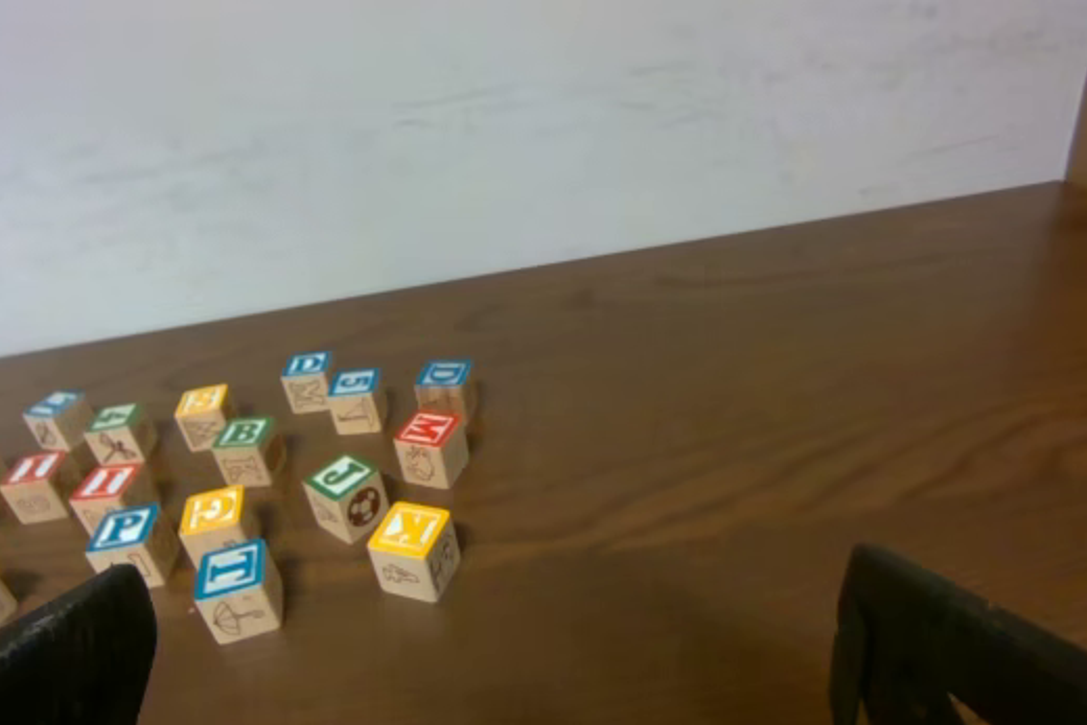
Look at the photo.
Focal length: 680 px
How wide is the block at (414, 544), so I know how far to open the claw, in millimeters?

42 mm

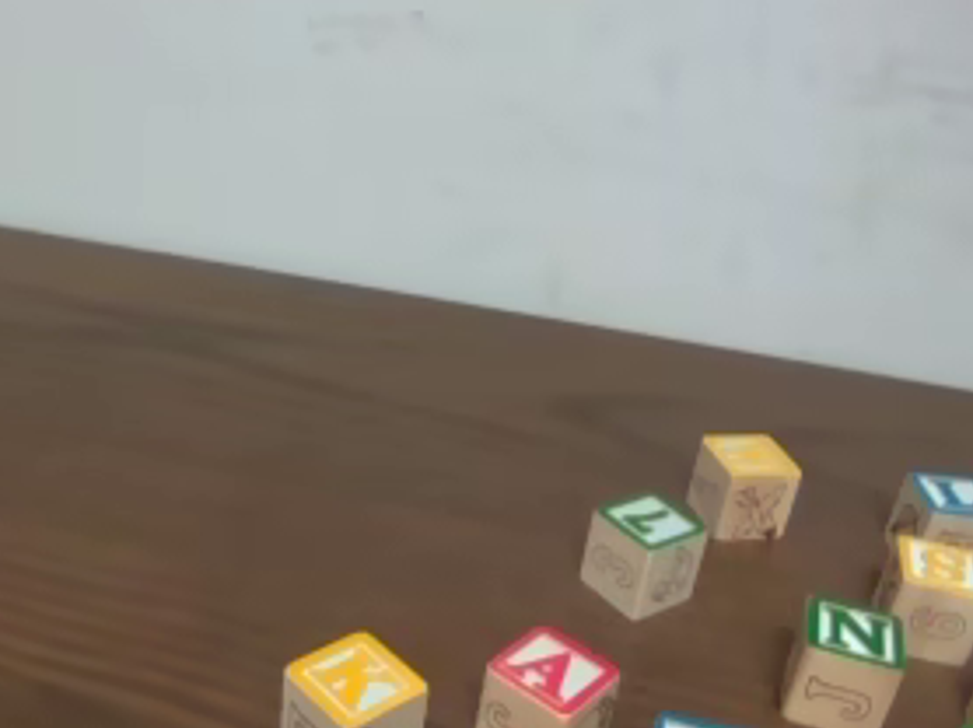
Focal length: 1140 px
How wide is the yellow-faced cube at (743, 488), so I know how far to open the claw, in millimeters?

41 mm

